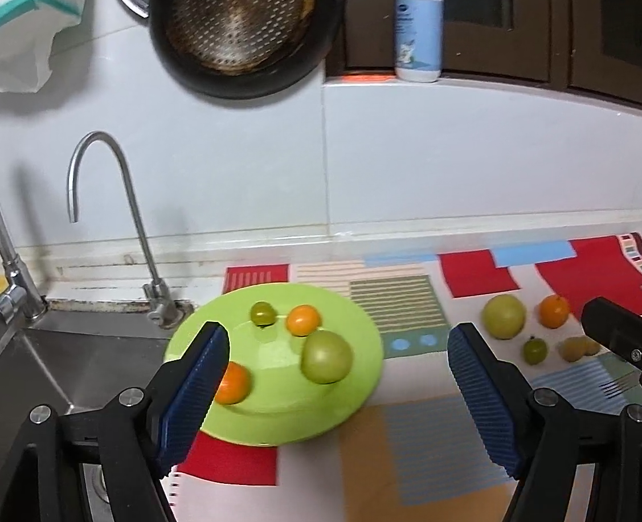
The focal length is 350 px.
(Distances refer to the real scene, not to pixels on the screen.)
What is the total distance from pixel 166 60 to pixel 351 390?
1.320 feet

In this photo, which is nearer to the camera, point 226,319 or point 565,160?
point 226,319

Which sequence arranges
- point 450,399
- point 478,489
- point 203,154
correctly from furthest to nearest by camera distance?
point 203,154
point 450,399
point 478,489

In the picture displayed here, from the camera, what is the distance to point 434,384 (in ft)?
1.020

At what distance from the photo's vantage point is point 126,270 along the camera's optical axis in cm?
48.5

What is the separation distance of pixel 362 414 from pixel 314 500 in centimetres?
9.3

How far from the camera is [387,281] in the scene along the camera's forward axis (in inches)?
17.81

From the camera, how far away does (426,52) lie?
36.2 cm

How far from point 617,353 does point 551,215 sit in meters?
0.476

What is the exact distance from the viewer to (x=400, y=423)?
27.9 centimetres

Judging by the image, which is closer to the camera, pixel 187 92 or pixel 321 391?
pixel 321 391

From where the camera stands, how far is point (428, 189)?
454 mm

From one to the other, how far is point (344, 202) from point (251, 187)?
0.410ft

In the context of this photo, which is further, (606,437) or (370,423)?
(370,423)

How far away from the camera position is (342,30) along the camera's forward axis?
400mm

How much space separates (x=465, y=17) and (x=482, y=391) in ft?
1.712

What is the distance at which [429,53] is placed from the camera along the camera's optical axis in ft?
1.188

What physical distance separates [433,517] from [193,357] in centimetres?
22.7

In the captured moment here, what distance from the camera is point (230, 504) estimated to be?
0.709 feet

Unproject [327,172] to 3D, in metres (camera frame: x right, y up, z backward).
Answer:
(0.008, 0.112, -0.438)

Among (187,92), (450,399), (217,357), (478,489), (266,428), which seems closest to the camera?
(217,357)

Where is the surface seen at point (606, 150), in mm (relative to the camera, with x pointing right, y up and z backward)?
(475, 176, -417)

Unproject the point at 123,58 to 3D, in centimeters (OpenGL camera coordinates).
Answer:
(-25.6, 24.9, -33.9)
